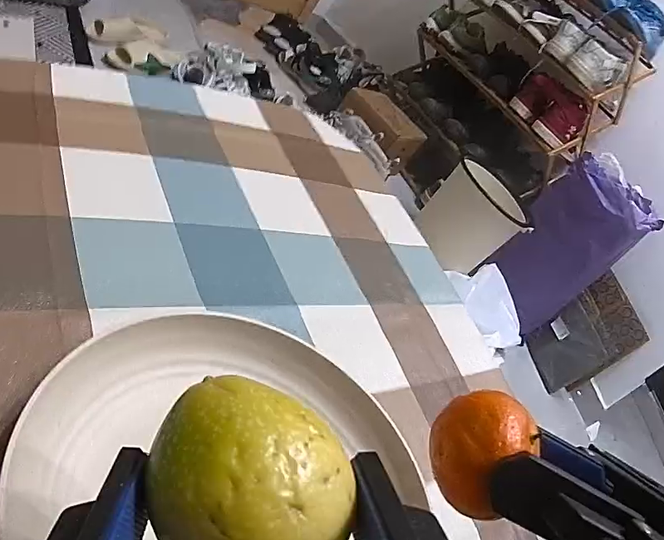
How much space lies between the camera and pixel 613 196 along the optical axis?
1.434 metres

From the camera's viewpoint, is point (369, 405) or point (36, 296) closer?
point (36, 296)

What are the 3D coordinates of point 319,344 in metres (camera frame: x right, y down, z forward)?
(-0.009, 0.054, 0.368)

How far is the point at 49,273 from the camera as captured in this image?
0.272 meters

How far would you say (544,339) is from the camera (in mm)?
1760

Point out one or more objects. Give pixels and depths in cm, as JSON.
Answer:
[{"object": "yellow-green guava", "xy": [251, 487], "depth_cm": 10.1}, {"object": "white plate", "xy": [64, 442], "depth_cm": 20.5}, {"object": "shoe rack", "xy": [538, 50], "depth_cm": 157.9}]

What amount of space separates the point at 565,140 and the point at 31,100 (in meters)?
1.675

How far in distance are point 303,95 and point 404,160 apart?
0.505 meters

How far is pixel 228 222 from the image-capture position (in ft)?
1.309

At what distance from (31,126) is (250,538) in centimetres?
37.0

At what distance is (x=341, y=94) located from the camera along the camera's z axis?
6.710 feet

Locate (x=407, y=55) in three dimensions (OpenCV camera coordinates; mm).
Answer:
(405, -1073, 2396)

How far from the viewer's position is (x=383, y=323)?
0.432m

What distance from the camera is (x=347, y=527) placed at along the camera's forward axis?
0.108 m

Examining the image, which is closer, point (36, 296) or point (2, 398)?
point (2, 398)

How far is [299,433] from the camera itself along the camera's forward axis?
114 mm

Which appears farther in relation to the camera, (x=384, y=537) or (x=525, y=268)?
(x=525, y=268)
